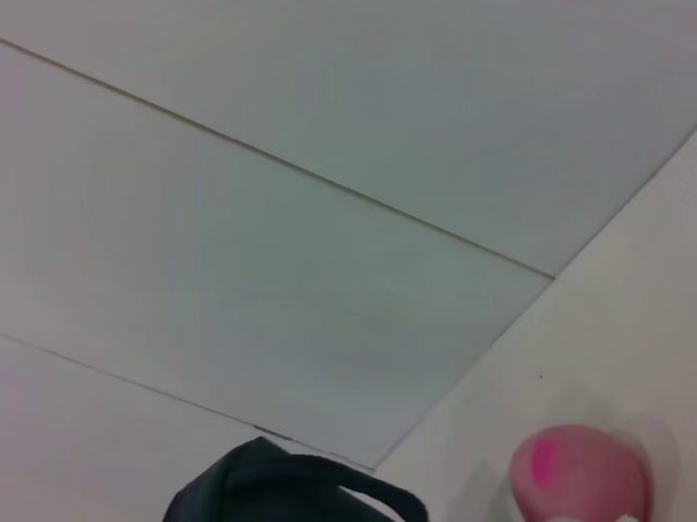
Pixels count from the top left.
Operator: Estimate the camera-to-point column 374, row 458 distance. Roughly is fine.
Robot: 72 cm.
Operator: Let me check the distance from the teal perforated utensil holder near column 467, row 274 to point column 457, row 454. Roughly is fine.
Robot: Not visible.
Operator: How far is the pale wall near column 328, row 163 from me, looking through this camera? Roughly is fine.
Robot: 44 cm.
